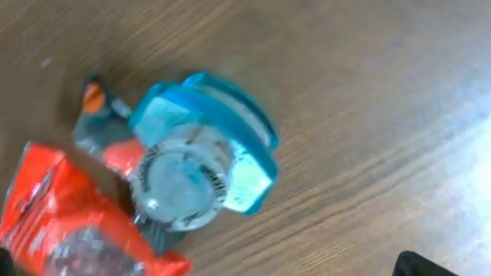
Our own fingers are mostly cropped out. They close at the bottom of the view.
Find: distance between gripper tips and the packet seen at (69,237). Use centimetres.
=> About 23.4 cm from the packet seen at (69,237).
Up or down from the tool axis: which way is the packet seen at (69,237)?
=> It's down.
